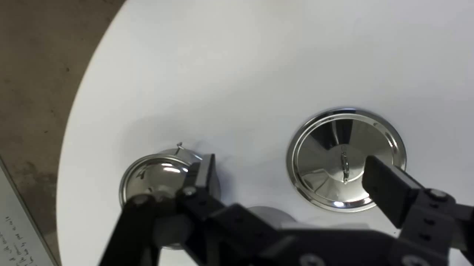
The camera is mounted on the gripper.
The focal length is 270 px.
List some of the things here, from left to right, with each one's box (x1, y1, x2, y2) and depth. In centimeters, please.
small metal pot: [119, 143, 220, 207]; 24.8 cm
round metal lid: [287, 109, 406, 212]; 25.1 cm

